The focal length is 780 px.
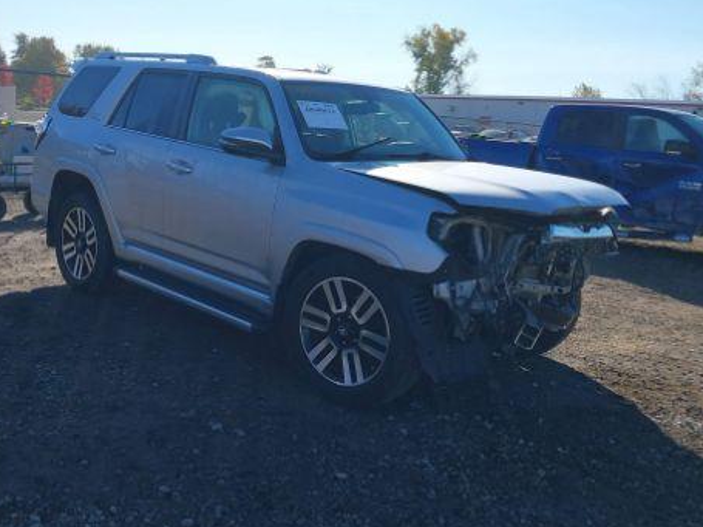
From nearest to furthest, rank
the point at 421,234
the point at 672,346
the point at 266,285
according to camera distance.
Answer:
the point at 421,234
the point at 266,285
the point at 672,346

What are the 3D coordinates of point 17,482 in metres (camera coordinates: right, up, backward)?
(-1.50, -0.99, -3.46)

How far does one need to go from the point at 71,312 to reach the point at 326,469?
3.11 meters

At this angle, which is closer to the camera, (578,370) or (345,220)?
(345,220)

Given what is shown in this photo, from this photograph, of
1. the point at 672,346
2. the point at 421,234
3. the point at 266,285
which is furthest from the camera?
the point at 672,346

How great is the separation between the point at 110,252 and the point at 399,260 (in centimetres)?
303

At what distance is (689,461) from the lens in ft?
14.2

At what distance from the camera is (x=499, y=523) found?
352 centimetres

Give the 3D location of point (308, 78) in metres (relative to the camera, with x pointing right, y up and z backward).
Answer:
(-0.31, 1.31, -5.44)

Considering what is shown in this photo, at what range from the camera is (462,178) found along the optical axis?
4530 millimetres

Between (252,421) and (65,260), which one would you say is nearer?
(252,421)

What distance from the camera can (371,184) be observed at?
14.6 ft

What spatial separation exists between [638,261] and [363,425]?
7.29m

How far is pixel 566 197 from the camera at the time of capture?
440 centimetres

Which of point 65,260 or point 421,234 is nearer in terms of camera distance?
point 421,234

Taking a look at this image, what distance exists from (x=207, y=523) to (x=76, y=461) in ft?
2.71

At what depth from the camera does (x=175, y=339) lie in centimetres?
557

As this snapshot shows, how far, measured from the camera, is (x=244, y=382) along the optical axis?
15.9 ft

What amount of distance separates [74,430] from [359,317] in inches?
64.6

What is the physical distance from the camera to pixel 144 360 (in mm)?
5093

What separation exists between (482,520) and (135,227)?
3.52 meters

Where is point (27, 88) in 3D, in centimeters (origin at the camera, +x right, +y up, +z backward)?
(-2597, 1397, -6054)

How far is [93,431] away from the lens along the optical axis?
4.01 m
